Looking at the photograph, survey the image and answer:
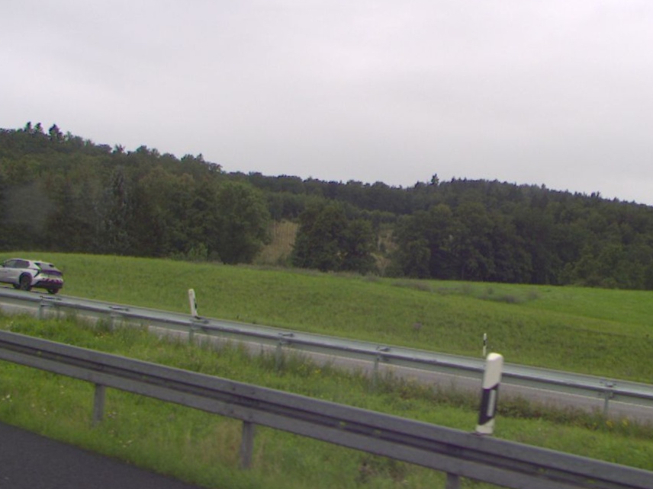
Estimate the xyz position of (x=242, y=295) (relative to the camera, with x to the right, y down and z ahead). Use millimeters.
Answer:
(-4584, 2821, 42531)

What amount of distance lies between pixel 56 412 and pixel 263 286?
35466mm

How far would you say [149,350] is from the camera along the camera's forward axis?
11.3 meters

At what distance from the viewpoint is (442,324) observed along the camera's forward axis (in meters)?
36.0

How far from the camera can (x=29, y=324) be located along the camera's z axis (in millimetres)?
14882

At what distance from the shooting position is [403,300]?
39402mm

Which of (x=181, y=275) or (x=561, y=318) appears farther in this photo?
(x=181, y=275)

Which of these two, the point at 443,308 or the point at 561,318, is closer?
the point at 561,318

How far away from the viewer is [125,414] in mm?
8440

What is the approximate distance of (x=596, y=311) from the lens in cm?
4328

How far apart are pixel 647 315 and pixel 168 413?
40267mm

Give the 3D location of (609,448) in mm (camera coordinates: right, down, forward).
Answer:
(3305, 2285, 8358)

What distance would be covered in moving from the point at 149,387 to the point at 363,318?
30.7 m

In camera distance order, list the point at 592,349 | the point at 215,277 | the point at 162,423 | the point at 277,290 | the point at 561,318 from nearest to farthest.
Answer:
the point at 162,423 < the point at 592,349 < the point at 561,318 < the point at 277,290 < the point at 215,277

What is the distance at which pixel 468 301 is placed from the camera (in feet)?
129

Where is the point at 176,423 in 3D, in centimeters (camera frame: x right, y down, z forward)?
(-167, 195, 850)

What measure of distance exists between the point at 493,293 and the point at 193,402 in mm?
42759

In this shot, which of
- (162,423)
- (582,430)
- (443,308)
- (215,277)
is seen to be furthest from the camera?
(215,277)

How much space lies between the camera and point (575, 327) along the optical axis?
33.8 meters

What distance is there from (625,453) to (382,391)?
488cm

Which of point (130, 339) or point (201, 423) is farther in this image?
point (130, 339)

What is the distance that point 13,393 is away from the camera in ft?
29.6

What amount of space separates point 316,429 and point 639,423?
7.66m
